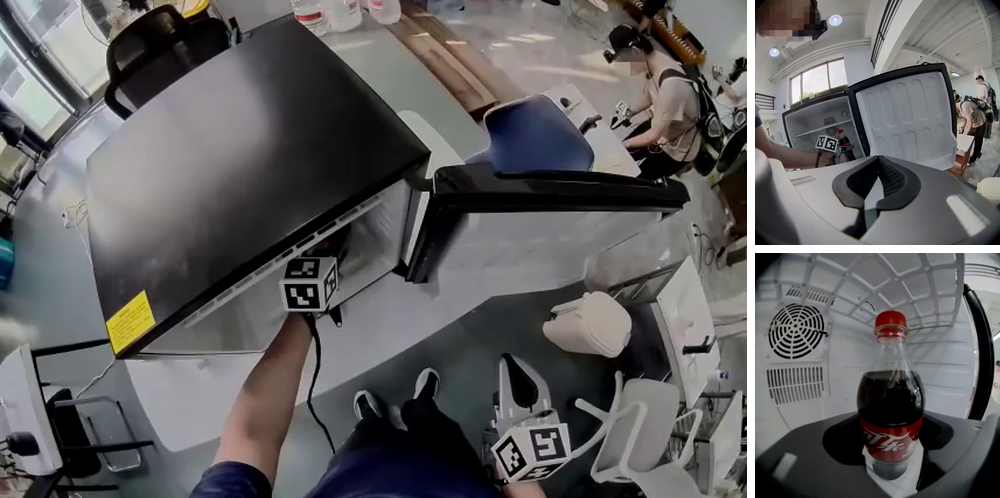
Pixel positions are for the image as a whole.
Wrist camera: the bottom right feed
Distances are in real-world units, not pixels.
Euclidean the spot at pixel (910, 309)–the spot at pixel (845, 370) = 192 millimetres
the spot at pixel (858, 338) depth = 138 millimetres
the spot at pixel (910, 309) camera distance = 117 millimetres
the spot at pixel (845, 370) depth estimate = 127 millimetres
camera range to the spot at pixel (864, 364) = 154 millimetres
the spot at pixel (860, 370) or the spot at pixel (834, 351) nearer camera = the spot at pixel (834, 351)
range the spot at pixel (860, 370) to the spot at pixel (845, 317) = 109 millimetres
